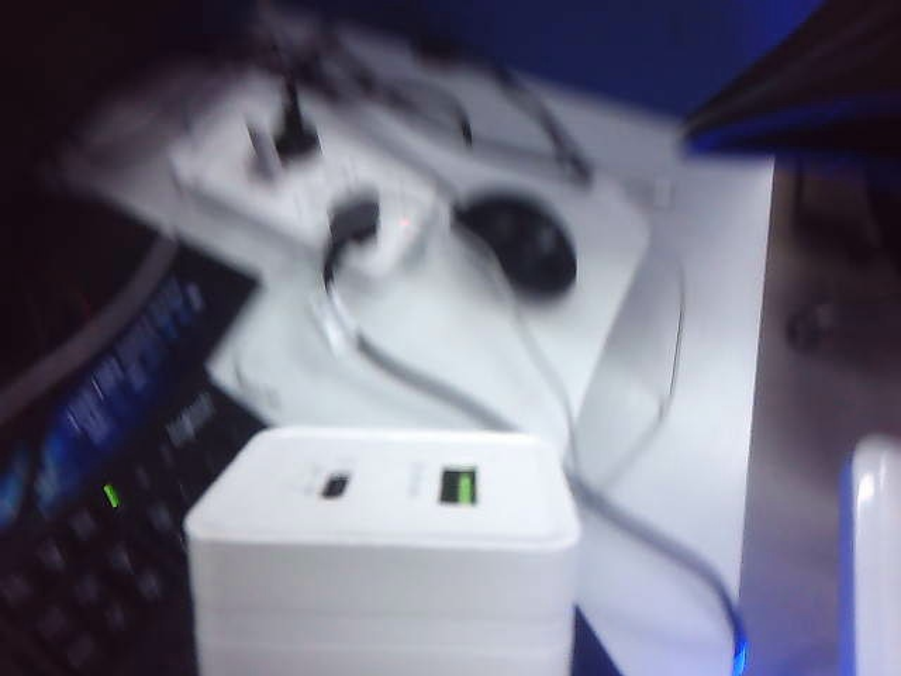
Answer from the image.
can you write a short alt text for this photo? a white two-port charger in front of a blurry, cable-strewn desk.
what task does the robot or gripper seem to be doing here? handling a white charger
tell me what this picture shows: a white charger block with two ports is up close, with a dark keyboard, cables and a round black object blurred on the white desk behind it.
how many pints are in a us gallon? 8 pints
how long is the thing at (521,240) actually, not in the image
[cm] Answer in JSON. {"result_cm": 9.9}
